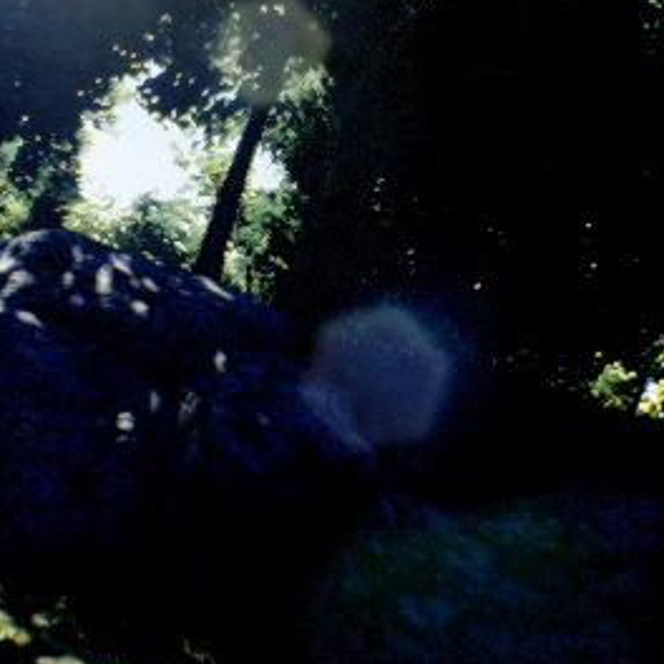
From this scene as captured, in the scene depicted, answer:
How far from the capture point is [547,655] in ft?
21.8

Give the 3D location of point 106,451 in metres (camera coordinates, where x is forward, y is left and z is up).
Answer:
(7.33, 1.99, -0.99)

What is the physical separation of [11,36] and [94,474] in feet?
122

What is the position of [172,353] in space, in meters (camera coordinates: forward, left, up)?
(8.71, 1.71, -0.17)

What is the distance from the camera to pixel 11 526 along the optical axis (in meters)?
6.67

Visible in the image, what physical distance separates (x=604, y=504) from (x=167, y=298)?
511cm

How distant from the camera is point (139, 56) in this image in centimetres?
2930

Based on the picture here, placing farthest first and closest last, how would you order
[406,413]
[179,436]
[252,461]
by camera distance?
[406,413] → [179,436] → [252,461]

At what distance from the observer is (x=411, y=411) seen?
8877 mm

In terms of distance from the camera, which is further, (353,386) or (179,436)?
(353,386)

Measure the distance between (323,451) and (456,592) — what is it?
1.52 m

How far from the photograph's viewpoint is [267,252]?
39599 mm

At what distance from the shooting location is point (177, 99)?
2764cm

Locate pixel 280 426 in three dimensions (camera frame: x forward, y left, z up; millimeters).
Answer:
(7508, 475, -790)

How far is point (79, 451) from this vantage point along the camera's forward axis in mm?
7274

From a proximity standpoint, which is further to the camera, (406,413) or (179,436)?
(406,413)

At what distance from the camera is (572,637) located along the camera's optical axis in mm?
6807

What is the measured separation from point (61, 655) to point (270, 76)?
728 inches

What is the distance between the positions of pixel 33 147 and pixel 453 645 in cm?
4181

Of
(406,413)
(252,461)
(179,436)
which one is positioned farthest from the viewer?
(406,413)

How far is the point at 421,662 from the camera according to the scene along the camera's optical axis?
6.23m

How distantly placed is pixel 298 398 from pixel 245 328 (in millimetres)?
1946
